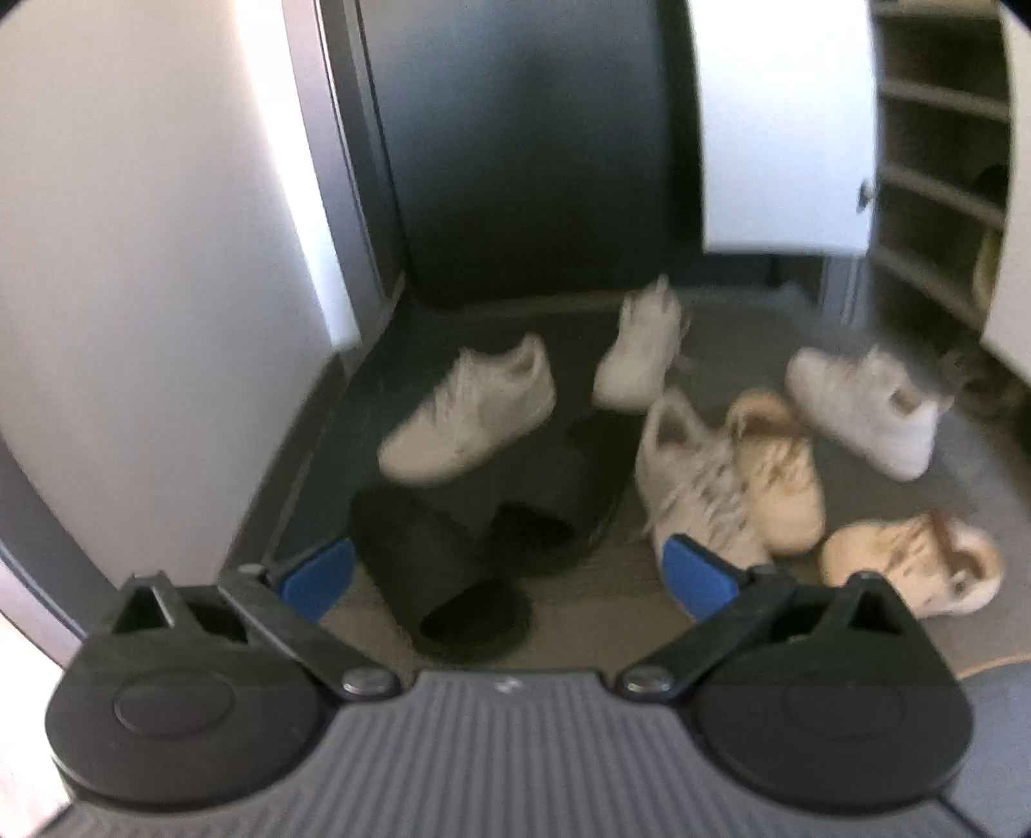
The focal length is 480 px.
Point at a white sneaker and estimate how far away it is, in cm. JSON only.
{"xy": [471, 413], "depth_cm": 65.1}
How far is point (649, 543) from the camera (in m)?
0.510
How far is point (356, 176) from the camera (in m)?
0.742
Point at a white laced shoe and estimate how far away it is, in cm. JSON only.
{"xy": [696, 484], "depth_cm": 45.8}
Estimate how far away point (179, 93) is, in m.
0.396
